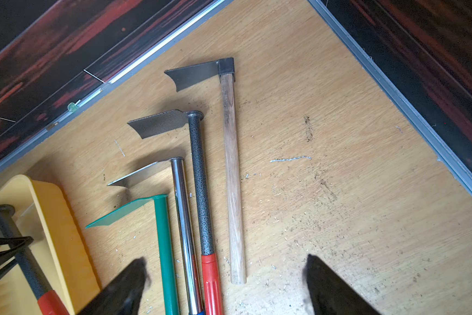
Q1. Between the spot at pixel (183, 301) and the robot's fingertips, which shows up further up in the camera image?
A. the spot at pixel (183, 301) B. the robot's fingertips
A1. B. the robot's fingertips

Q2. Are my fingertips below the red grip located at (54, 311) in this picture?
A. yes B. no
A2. B. no

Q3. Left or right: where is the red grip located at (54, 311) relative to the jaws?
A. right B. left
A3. B. left

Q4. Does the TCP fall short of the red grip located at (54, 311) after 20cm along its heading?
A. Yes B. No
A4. B. No

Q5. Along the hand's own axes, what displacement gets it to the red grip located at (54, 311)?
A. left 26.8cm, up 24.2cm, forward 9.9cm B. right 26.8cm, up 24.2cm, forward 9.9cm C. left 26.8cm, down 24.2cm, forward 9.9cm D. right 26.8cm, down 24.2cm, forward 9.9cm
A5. C. left 26.8cm, down 24.2cm, forward 9.9cm

